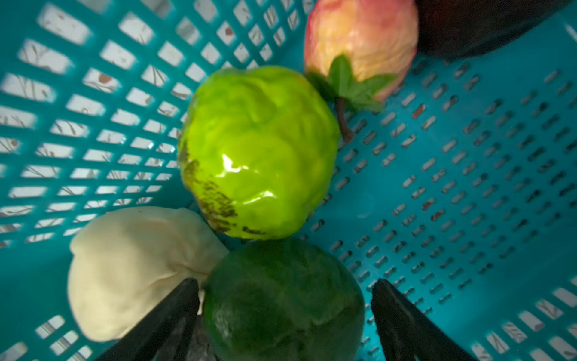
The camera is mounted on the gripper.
[request] How wide should I open the fingers to get around the green fruit at (259,140)?
[1] 5.8 centimeters
[2] 3.3 centimeters
[reply] 1
[request] Is the green fruit at (259,140) or the blue basket the nearer one?
[1] the green fruit
[2] the blue basket
[reply] 1
